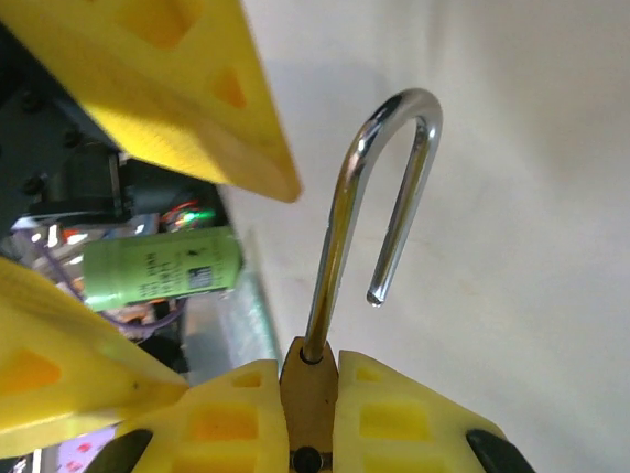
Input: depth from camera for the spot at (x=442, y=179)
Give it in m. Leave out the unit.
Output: 0.10
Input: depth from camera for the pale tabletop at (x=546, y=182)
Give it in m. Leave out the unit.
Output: 0.08
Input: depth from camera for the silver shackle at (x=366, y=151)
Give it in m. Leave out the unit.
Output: 0.07
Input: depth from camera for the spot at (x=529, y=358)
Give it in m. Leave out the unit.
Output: 0.09
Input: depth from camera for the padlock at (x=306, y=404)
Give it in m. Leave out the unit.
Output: 0.08
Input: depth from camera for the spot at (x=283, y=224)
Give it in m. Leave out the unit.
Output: 0.22
